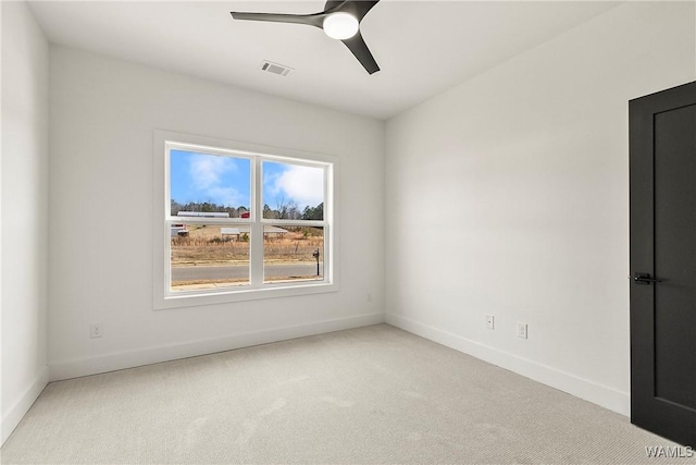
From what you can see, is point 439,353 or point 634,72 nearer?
point 634,72

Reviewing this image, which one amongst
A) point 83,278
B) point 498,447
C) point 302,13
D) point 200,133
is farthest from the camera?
point 200,133

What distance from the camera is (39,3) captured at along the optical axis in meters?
2.31

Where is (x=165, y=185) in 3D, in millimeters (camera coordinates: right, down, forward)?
(-1776, -456, 3307)

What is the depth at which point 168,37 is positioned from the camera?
2.70m

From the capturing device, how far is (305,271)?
4.19 metres

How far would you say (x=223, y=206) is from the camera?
12.0ft

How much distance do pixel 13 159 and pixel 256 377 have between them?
223 centimetres

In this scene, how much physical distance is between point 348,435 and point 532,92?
298 cm

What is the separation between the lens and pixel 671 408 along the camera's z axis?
201cm

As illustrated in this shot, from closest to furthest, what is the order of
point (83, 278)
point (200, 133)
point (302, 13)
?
point (302, 13)
point (83, 278)
point (200, 133)

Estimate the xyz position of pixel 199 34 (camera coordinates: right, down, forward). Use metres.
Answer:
(-1.16, -1.55, 2.66)

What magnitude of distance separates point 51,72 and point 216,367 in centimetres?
283

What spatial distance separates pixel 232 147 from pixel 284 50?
1151 mm

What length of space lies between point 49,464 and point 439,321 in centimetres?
326

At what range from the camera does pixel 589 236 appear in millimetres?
2471

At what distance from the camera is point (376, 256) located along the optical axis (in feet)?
15.1

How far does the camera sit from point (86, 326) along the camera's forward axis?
2.88 metres

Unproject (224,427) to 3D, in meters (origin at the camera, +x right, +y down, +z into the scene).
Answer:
(-0.77, 1.21, 2.11)

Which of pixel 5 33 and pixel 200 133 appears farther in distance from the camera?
pixel 200 133

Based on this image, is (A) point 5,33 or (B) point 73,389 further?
(B) point 73,389

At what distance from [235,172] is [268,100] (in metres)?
0.88

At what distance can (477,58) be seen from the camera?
3.01m
